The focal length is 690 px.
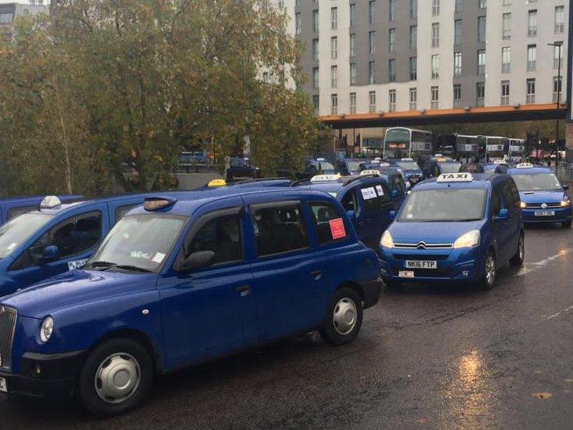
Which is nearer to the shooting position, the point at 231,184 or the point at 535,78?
the point at 231,184

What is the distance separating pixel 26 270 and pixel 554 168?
161 ft

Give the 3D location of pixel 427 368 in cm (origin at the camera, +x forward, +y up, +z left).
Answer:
(690, -153, -141)

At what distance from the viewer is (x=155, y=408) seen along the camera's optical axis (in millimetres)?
5944

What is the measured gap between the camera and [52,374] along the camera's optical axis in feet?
17.8

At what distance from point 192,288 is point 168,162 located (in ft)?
45.6

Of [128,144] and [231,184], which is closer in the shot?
[231,184]

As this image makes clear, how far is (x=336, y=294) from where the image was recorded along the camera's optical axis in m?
7.71

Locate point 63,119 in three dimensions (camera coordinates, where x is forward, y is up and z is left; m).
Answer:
(16.49, 2.29, 5.35)

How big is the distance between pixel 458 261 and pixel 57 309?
660 cm

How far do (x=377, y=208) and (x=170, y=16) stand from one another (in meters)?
8.45

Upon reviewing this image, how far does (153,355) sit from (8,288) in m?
2.74

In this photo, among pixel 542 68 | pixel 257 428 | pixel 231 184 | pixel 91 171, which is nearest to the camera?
pixel 257 428

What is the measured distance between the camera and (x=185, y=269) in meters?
6.19

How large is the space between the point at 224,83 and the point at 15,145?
5.97m

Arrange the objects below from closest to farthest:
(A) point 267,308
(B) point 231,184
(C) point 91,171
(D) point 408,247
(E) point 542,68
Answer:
(A) point 267,308
(D) point 408,247
(B) point 231,184
(C) point 91,171
(E) point 542,68

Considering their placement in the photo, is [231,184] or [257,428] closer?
[257,428]

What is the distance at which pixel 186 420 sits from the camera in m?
5.63

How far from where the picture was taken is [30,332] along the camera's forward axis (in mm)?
5500

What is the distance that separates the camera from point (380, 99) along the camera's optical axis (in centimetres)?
6786

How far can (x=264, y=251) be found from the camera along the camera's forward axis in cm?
694

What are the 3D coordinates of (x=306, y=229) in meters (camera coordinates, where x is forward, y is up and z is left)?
(7.47, -0.15, -0.22)

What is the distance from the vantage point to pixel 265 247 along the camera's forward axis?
697 cm
